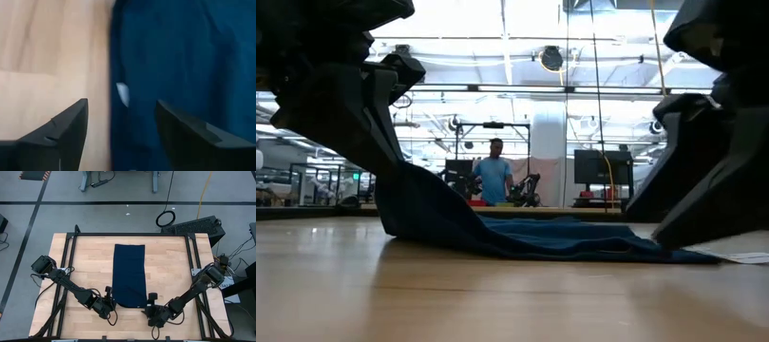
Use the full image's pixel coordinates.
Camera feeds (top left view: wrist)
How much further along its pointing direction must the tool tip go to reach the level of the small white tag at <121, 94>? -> 2.0 centimeters.
